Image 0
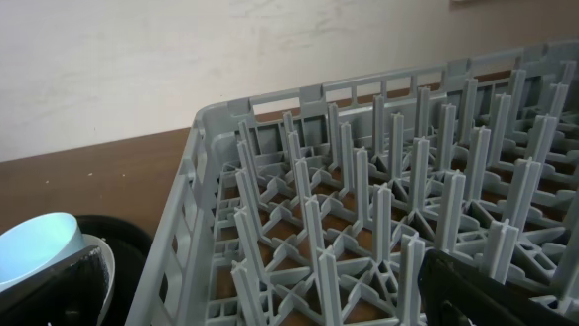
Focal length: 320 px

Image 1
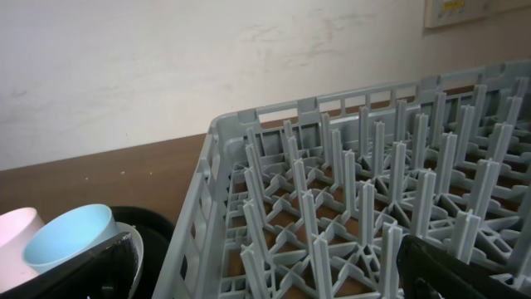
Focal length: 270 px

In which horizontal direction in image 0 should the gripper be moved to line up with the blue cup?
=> left
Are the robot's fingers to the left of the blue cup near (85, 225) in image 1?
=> no
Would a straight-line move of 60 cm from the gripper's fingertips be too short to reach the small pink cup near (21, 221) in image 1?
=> no
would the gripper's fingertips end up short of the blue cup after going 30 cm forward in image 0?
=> no
